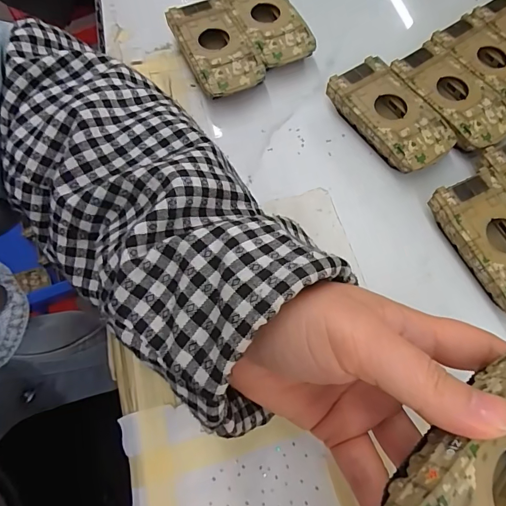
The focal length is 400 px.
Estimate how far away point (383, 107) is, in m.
0.285
